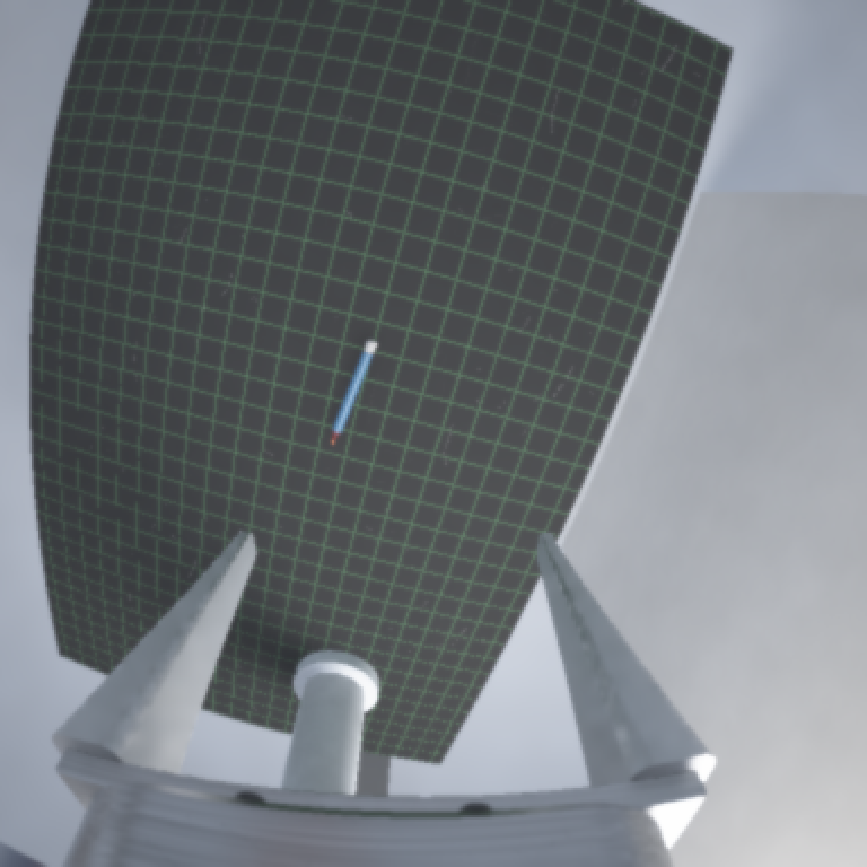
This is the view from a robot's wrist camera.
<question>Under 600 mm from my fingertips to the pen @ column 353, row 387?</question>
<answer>yes</answer>
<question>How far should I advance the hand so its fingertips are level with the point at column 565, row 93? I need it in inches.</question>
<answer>around 10.4 in</answer>
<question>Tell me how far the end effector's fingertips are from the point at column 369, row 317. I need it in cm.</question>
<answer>around 27.2 cm</answer>
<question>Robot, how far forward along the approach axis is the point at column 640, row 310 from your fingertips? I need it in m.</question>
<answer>around 0.266 m</answer>
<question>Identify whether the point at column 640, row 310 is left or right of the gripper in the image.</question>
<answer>right</answer>
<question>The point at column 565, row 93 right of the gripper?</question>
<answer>yes</answer>
